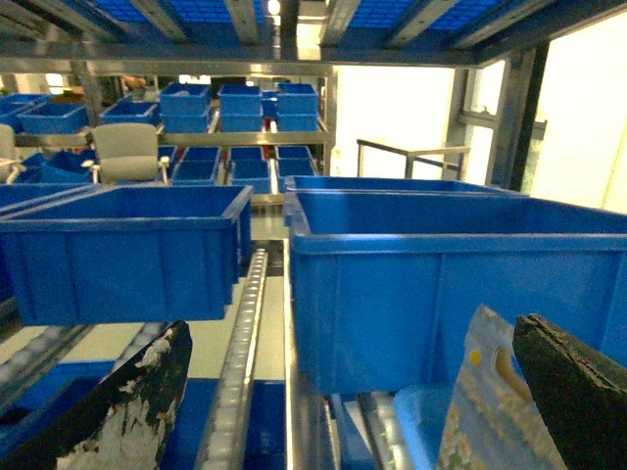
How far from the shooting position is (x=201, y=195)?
0.93m

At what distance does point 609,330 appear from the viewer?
0.41m

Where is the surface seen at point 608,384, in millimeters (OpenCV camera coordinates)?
(53, 26, 72)

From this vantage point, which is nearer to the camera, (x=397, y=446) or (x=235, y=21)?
(x=397, y=446)

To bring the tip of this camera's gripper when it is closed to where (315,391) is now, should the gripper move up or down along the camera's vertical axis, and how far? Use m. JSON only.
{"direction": "down", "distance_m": 0.130}

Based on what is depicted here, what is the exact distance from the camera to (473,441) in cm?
27.1

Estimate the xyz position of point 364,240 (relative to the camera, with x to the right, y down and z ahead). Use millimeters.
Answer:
(37, -2, 348)

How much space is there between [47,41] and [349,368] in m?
0.90

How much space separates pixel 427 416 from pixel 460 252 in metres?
0.17

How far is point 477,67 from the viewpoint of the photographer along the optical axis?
917mm

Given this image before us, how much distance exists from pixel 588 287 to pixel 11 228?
2.380ft

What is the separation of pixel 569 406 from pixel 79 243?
2.062 ft

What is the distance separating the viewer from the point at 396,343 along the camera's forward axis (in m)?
0.39

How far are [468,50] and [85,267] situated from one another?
0.87 m

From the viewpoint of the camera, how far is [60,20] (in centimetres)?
76.1

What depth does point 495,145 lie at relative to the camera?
0.91m

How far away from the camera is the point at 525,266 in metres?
0.38

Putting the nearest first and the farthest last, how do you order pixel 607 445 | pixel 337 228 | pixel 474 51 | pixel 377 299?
1. pixel 607 445
2. pixel 377 299
3. pixel 337 228
4. pixel 474 51

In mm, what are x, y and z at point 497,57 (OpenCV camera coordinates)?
(371, -397, 834)

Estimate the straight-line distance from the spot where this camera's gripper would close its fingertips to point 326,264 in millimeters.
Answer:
256

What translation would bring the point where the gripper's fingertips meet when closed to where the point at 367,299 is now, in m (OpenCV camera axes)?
(0.033, 0.031, 0.272)

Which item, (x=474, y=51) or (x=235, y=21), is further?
(x=474, y=51)

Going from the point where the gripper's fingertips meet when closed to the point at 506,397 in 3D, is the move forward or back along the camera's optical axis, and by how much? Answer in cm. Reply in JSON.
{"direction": "forward", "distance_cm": 14.2}

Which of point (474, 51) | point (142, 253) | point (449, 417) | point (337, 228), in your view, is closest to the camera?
point (449, 417)

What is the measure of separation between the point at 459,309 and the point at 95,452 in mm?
369

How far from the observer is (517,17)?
0.68 metres

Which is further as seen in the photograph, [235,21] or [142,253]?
[235,21]
